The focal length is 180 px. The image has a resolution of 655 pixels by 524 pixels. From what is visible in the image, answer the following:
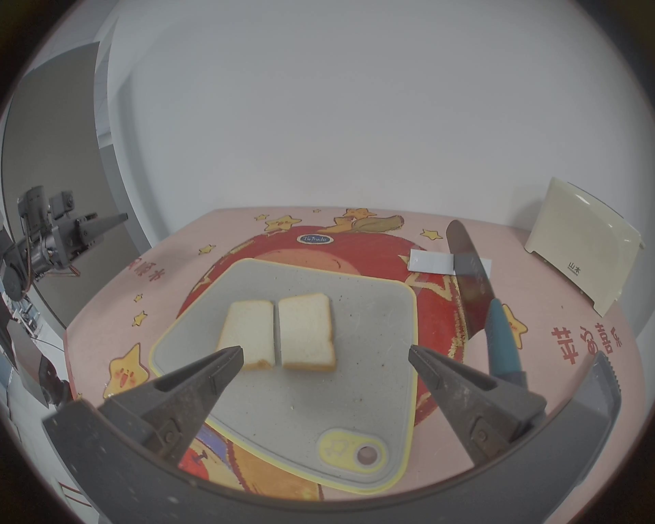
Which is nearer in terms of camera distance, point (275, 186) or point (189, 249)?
point (189, 249)

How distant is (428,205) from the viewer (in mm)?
377

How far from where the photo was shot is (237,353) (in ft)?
0.273

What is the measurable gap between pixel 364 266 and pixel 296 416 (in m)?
0.184

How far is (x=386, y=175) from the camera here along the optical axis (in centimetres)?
36.7

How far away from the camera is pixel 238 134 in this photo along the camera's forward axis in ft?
1.267

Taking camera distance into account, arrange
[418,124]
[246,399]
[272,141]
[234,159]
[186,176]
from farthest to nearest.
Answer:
[186,176] → [234,159] → [272,141] → [418,124] → [246,399]

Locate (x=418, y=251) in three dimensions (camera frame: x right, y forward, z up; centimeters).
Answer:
(11.6, 21.1, 1.3)

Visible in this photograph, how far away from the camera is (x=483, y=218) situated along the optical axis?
0.346m

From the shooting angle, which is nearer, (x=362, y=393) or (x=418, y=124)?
(x=362, y=393)

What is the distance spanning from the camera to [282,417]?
0.324 ft

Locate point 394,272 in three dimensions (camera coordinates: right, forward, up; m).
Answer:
(0.086, 0.219, -0.013)

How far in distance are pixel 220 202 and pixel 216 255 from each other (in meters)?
0.363

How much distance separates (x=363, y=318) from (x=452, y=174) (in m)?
0.381

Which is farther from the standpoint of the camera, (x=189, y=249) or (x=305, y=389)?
(x=189, y=249)

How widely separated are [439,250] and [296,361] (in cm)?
25.7

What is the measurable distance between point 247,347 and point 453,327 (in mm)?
195

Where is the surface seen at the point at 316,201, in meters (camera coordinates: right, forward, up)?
(-0.030, 0.452, 0.162)

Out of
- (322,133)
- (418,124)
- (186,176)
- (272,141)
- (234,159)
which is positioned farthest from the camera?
(186,176)

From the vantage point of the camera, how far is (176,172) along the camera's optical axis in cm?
50.6

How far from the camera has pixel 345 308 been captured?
0.178 metres

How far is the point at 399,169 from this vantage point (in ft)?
1.149

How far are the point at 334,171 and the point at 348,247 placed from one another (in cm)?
22.8
